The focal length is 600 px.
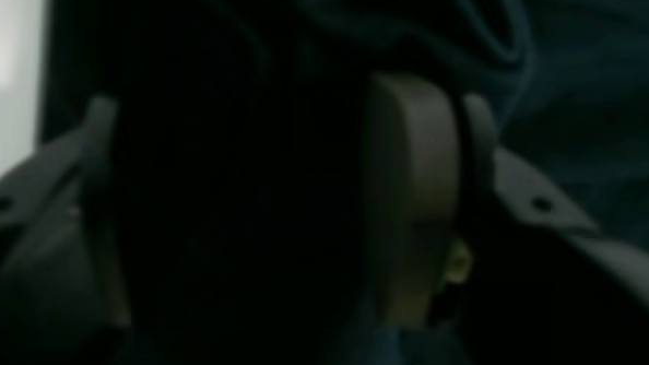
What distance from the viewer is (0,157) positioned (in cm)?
13.7

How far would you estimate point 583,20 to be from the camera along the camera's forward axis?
146mm

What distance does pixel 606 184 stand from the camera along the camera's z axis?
152 millimetres

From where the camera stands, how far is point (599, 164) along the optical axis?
0.496 ft

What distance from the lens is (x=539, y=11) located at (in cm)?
14.3

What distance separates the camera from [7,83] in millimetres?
138

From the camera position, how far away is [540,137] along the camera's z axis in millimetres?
147

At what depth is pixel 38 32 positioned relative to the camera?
13.9 centimetres
